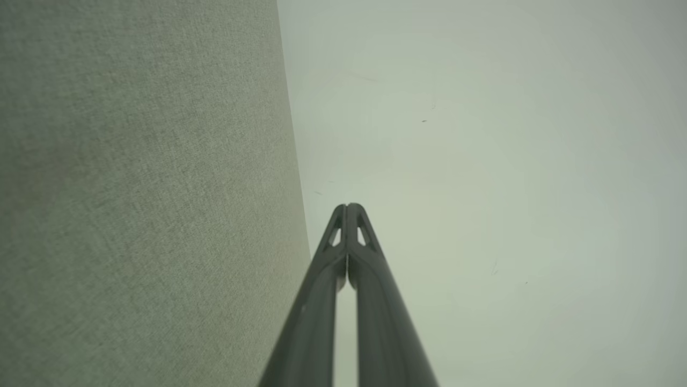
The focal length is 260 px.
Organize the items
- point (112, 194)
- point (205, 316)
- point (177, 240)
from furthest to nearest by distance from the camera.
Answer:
point (205, 316) > point (177, 240) > point (112, 194)

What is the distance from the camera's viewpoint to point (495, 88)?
467mm

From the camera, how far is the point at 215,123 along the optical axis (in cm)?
25.2

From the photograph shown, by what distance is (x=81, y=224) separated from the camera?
0.424 feet

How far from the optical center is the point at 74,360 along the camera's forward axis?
12.4 cm

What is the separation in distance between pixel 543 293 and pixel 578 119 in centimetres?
42.2

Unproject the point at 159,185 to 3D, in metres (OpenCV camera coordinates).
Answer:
(-0.130, -0.014, 0.180)

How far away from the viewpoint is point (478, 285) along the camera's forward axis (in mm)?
648

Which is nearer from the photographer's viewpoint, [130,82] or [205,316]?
[130,82]

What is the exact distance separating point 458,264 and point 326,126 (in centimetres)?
45.1

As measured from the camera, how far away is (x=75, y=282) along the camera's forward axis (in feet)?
0.416

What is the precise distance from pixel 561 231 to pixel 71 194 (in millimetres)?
766

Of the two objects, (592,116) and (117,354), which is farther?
(592,116)

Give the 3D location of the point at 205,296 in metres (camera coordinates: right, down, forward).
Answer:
(-0.124, 0.082, 0.230)

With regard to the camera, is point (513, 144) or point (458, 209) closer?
point (513, 144)

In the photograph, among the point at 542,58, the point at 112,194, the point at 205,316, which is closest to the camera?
the point at 112,194

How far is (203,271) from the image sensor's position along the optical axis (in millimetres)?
229

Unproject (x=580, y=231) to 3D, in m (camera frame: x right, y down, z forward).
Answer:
(0.527, 0.059, 0.556)

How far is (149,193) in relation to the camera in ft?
0.562

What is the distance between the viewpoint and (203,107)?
23.2 centimetres

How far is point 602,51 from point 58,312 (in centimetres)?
73.9

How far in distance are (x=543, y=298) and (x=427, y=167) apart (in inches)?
18.21

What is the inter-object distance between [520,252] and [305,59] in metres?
0.640
